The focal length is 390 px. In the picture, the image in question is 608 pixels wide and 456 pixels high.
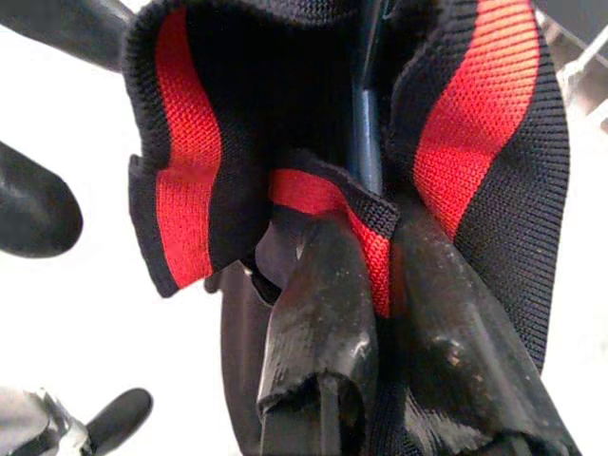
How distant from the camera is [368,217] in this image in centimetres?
7.4

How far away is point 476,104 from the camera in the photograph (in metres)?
0.068

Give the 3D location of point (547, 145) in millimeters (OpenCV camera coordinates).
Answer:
(47, -15, 72)

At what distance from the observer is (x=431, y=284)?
0.196 ft

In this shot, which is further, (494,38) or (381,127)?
(381,127)

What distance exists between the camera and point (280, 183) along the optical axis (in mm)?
107

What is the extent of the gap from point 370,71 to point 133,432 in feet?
2.266

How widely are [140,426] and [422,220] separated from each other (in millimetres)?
684

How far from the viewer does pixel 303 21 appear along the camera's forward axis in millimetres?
70

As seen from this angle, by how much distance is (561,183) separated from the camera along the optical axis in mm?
76

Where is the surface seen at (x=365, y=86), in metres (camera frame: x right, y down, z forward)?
(0.014, -0.030, 0.084)

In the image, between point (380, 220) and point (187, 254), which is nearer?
point (380, 220)

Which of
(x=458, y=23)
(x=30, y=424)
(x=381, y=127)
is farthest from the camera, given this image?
(x=30, y=424)

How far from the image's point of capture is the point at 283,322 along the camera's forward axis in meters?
0.059

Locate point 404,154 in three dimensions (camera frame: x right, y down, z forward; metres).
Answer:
(0.021, -0.014, 0.080)

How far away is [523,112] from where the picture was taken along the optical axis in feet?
0.224

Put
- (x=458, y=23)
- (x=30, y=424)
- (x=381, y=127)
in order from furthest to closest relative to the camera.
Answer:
1. (x=30, y=424)
2. (x=381, y=127)
3. (x=458, y=23)

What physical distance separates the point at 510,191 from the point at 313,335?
0.051 metres

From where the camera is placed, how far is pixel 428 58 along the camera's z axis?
2.52 inches

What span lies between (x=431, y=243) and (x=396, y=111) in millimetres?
27

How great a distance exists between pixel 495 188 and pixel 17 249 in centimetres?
10.8

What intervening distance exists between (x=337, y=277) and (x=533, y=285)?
4.7 centimetres
